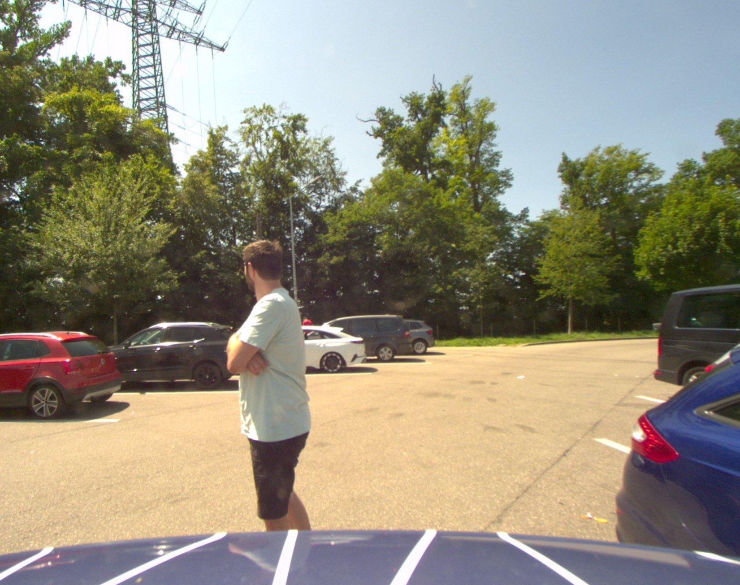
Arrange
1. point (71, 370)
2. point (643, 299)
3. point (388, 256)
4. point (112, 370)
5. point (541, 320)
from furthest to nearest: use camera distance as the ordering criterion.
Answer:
point (643, 299) > point (541, 320) > point (388, 256) > point (112, 370) > point (71, 370)

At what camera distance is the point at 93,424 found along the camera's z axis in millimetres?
6097

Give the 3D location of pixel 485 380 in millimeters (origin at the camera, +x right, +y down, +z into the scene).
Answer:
(2872, 2313, 11136)

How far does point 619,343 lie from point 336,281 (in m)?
15.9

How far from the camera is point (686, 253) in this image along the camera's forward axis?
28.7 metres

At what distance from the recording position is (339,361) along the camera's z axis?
38.6 feet

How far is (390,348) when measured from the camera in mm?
15092

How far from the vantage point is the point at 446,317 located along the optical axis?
33486 millimetres

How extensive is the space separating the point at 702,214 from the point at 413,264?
16446mm

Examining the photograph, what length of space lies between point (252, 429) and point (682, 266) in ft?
110

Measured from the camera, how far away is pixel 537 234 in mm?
39074

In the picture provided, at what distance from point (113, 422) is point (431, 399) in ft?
19.9

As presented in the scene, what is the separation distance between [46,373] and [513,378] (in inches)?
421

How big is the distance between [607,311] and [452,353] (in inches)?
1084

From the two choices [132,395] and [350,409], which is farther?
[132,395]

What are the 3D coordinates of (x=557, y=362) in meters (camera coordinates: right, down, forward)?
(6.18, 2.46, 15.18)

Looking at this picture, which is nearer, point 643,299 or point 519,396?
point 519,396

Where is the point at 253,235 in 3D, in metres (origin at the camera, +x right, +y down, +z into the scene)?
(-8.65, -4.21, 29.29)

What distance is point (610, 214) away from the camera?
130 feet

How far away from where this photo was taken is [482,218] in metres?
33.2

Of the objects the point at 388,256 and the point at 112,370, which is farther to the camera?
the point at 388,256

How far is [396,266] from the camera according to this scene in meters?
29.9

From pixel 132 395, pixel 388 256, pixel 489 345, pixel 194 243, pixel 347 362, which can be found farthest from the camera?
pixel 388 256
